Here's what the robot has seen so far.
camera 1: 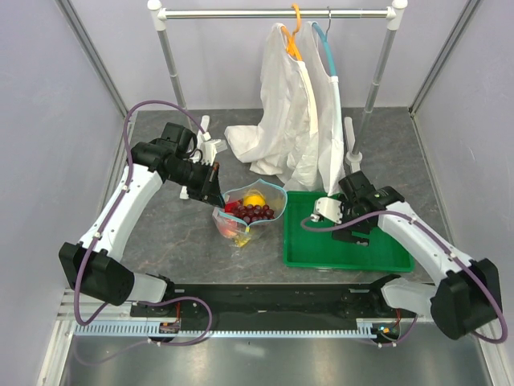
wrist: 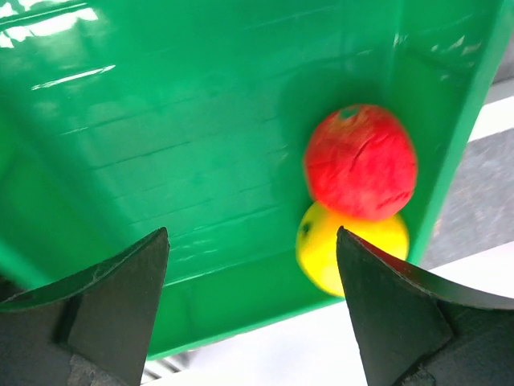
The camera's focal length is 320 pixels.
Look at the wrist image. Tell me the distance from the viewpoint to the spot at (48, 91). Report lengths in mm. 156
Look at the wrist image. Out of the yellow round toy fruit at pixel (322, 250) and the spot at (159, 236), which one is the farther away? yellow round toy fruit at pixel (322, 250)
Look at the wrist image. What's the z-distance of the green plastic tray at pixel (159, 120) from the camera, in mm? 181
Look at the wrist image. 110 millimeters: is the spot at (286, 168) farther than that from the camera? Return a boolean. true
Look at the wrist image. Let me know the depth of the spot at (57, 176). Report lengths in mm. 187
